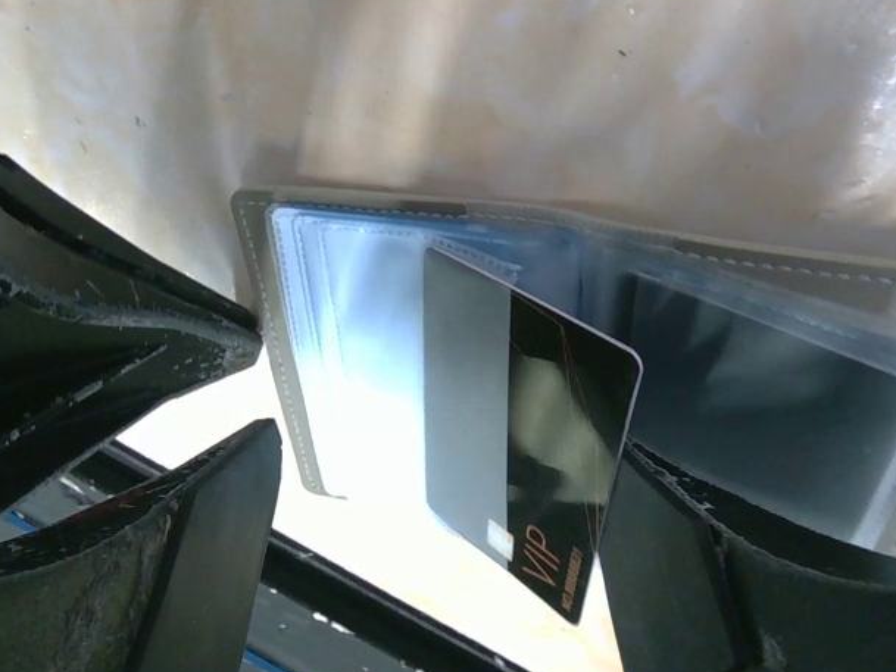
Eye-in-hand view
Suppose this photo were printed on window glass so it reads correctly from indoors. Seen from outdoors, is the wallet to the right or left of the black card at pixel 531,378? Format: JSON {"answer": "left"}
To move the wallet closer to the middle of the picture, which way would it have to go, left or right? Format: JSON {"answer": "left"}
